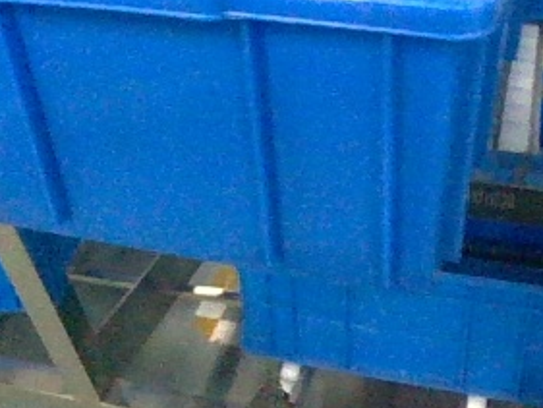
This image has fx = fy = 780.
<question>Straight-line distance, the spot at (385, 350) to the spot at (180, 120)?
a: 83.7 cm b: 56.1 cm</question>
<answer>b</answer>
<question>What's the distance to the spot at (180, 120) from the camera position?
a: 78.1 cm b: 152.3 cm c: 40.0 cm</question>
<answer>c</answer>
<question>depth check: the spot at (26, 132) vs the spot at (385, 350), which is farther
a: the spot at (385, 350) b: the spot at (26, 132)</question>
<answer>a</answer>
